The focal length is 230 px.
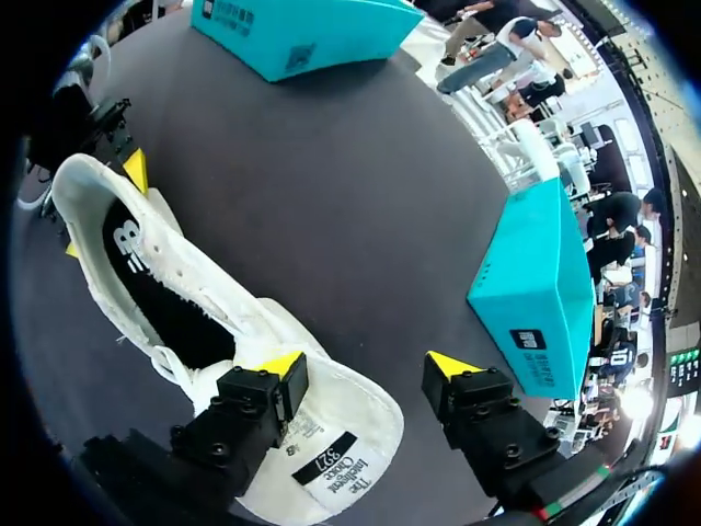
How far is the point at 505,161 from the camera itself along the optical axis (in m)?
2.10

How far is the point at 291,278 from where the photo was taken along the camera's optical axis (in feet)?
0.68

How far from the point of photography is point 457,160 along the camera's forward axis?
1.175 feet

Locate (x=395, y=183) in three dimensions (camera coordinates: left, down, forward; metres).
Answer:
(-0.038, -0.111, 0.281)

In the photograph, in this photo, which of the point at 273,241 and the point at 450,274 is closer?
the point at 273,241

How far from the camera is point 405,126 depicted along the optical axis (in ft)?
1.02

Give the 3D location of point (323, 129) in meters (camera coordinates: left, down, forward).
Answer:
(0.053, -0.172, 0.244)

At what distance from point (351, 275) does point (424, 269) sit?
0.10 meters

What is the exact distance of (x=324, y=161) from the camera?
23.9 cm

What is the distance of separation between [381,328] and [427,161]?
0.25 metres

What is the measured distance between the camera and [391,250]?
0.861ft

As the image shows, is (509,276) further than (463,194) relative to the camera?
No

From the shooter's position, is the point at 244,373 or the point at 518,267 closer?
the point at 244,373

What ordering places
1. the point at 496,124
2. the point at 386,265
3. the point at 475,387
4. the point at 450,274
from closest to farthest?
the point at 475,387 < the point at 386,265 < the point at 450,274 < the point at 496,124

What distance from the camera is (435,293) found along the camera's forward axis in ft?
0.93

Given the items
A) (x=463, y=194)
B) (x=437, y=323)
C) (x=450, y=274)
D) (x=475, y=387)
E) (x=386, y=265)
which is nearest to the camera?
(x=475, y=387)

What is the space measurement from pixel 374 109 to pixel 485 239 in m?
0.28

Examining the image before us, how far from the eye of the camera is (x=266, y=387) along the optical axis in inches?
2.73

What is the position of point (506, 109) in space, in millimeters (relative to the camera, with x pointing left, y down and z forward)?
(-2609, -2993, 2917)

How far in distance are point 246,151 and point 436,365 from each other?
0.834ft

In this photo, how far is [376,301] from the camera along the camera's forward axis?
0.24 m

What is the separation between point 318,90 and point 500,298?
0.38 metres

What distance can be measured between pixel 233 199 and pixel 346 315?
0.527 ft
